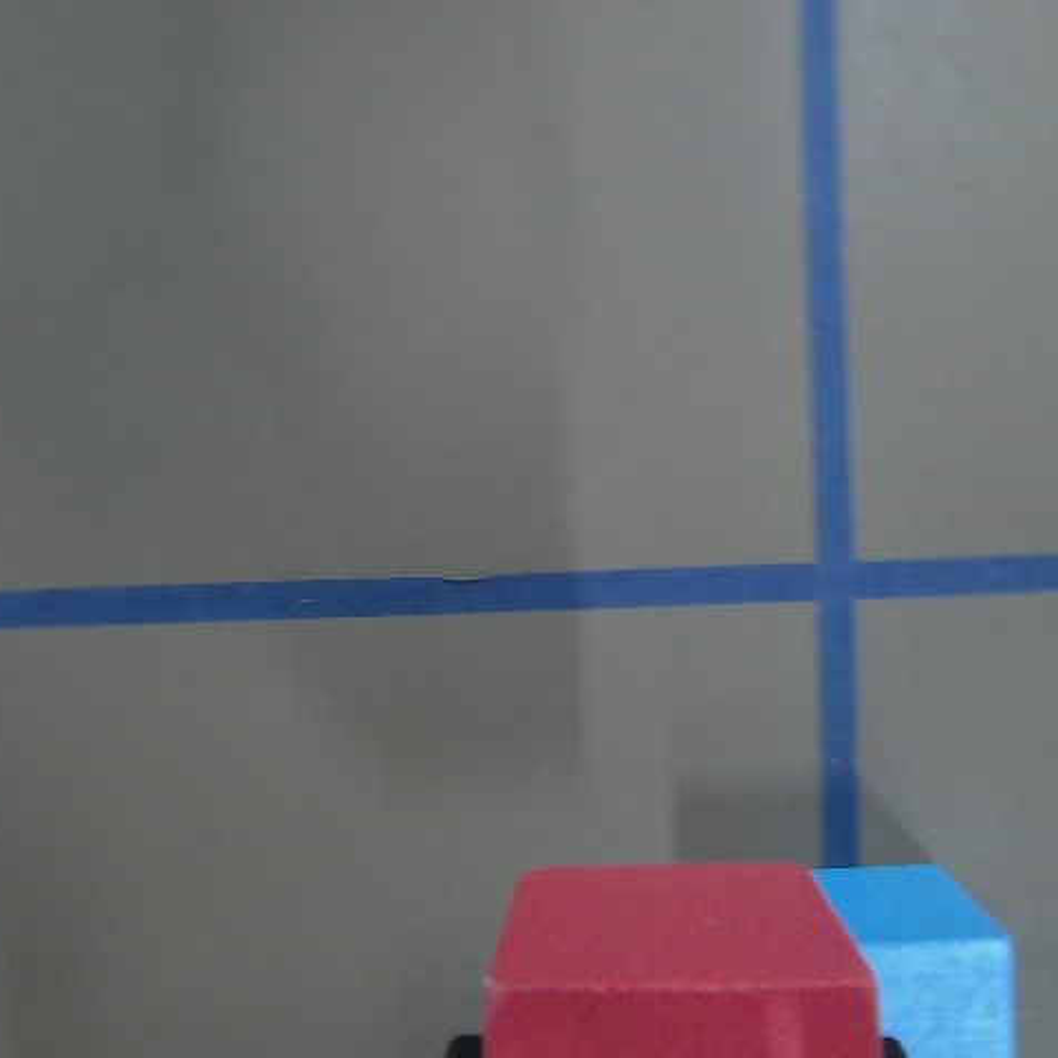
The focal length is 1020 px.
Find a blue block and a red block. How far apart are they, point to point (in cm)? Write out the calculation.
Blue block: at (937, 953), depth ≈ 21.8 cm
Red block: at (677, 959), depth ≈ 14.5 cm
Difference in the image plane ≈ 6.8 cm
Depth difference = 21.8 - 14.5 = 7.3 cm
Straight-line distance = √(difference in the image plane² + depth difference²) = √(6.8² + 7.3²) = 10.0 cm
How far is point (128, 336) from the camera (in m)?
0.267
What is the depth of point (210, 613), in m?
0.268
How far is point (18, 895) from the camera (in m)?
0.268
